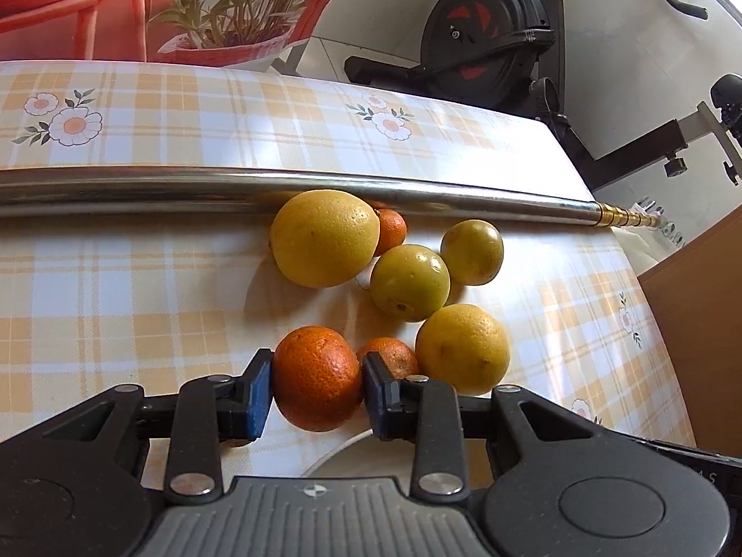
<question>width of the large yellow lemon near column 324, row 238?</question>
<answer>about 2.3in</answer>
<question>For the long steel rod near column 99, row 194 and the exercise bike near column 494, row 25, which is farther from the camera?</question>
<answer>the exercise bike</answer>
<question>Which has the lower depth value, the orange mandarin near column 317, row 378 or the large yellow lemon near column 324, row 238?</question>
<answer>the orange mandarin</answer>
